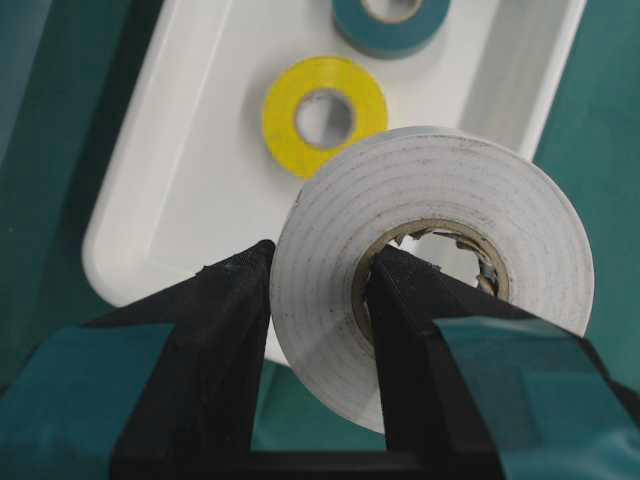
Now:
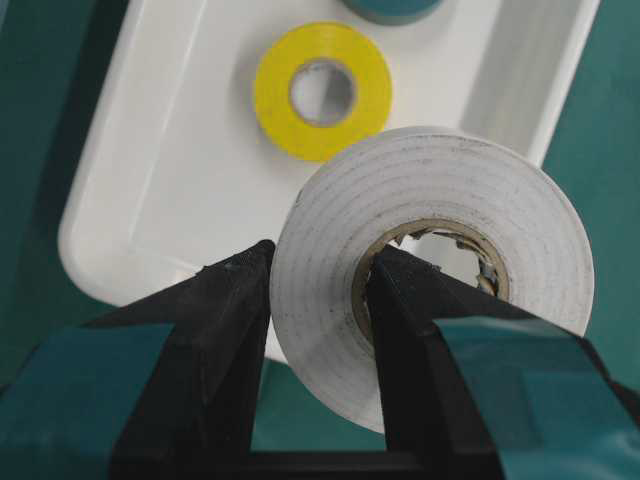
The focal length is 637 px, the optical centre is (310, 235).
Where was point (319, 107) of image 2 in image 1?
[321, 132]
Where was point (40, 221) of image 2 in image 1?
[64, 235]
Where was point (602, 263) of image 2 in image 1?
hidden
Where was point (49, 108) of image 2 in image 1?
[75, 132]
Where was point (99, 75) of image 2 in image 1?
[121, 103]
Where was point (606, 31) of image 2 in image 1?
[583, 64]
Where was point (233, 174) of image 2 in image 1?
[242, 193]
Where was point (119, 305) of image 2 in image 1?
on the gripper
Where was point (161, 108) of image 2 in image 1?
[177, 133]
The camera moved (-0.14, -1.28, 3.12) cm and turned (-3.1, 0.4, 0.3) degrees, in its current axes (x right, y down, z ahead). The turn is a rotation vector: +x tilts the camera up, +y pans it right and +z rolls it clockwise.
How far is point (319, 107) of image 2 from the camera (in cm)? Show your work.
In image 1: (321, 132)
Lens distortion: small
With the camera's turn undone = (321, 132) rotated by (3.1, -0.4, -0.3) degrees = (316, 96)
Shift in y = 96 - 107 = -11 px
Pixels from centre = 96 - 235 = -139 px
Depth = (focal length * move down - pixels from centre * move ahead) / shift = (637 * (-1.28) - (-139) * 3.12) / (-11) = (-815.36 - (-433.68)) / (-11) = -381.68 / (-11) = 34.7 cm
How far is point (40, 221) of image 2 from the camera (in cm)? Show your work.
In image 1: (64, 235)
Lens distortion: small
With the camera's turn undone = (64, 235) rotated by (3.1, -0.4, -0.3) degrees = (58, 202)
Shift in y = 202 - 221 = -19 px
Pixels from centre = 202 - 235 = -33 px
Depth = (focal length * move down - pixels from centre * move ahead) / shift = (637 * (-1.28) - (-33) * 3.12) / (-19) = (-815.36 - (-102.96)) / (-19) = -712.4 / (-19) = 37.5 cm
